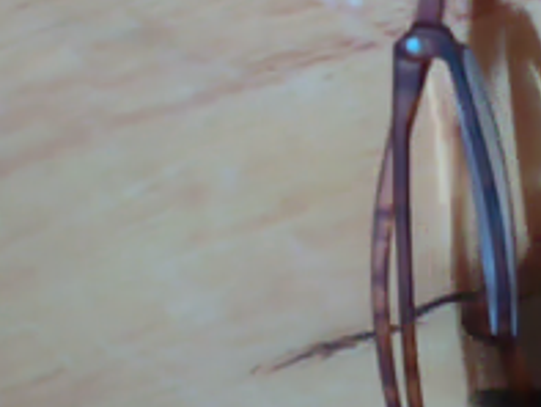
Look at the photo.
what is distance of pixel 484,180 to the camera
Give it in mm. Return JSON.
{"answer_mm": 235}
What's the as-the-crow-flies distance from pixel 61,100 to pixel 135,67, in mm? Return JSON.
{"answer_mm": 21}
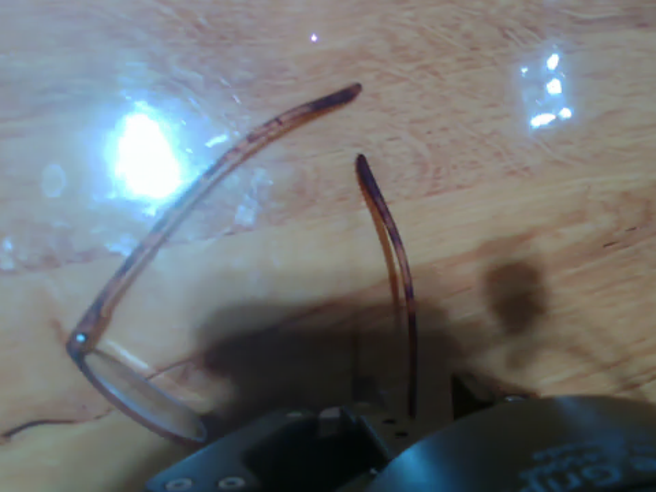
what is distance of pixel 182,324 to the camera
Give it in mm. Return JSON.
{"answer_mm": 225}
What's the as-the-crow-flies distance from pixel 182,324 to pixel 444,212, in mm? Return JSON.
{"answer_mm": 110}
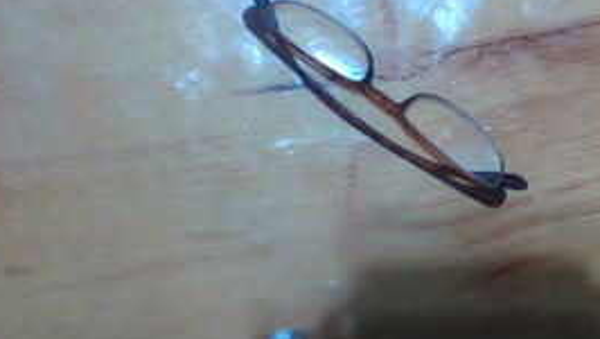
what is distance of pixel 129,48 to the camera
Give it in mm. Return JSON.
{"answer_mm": 428}
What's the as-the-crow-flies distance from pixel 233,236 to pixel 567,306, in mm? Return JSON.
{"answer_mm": 143}
